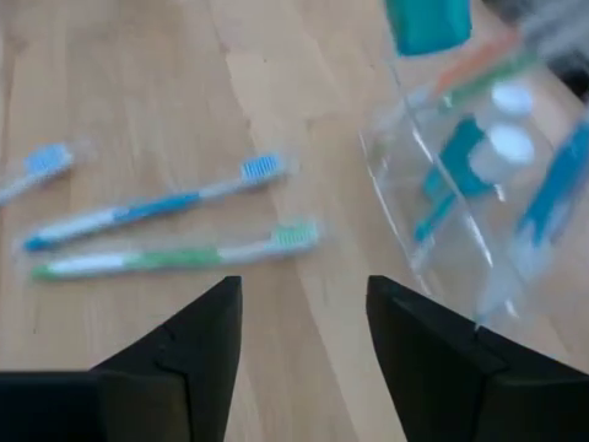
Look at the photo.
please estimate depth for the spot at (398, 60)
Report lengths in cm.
38.5 centimeters
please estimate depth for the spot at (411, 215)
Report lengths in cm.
29.2 centimeters
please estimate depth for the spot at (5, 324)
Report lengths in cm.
22.3 centimeters
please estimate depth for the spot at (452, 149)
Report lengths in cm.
23.1 centimeters
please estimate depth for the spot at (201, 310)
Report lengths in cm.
8.0 centimeters
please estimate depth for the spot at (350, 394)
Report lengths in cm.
22.4 centimeters
